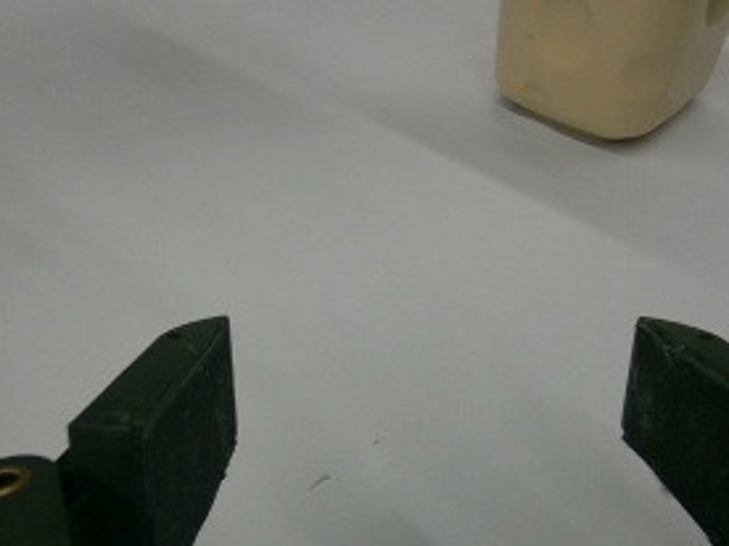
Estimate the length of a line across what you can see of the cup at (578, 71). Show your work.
True span: about 9.5 cm
Edge pixels: (497, 71), (711, 71)
Span in the image = 711 - 497 = 214 px
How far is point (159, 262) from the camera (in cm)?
21.7
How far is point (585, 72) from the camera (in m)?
0.233
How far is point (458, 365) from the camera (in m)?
0.178
